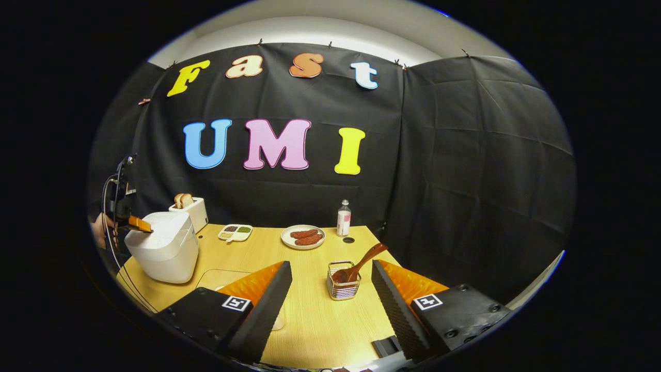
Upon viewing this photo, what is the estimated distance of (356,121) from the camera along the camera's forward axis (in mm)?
929

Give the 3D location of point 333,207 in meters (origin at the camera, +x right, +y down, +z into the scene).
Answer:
(0.012, 0.118, 0.987)

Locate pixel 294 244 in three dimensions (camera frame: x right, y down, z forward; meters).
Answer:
(-0.154, 0.257, 0.648)

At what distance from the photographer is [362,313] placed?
1.012ft

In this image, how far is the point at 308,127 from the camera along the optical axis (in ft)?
2.742

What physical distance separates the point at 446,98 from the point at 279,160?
110.7 centimetres

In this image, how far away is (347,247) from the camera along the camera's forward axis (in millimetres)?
660

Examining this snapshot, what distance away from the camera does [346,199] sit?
100.8 cm

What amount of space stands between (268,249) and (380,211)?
0.811 metres

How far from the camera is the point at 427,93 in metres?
0.796

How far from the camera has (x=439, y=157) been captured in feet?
2.579

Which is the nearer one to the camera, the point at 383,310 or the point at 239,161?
the point at 383,310

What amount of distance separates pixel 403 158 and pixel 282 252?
97.7 cm

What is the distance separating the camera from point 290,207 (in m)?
0.898

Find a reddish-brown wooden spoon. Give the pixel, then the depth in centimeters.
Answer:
(361, 264), 36.4 centimeters

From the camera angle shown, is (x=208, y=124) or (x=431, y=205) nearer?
(x=208, y=124)

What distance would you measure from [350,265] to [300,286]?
17.1 cm
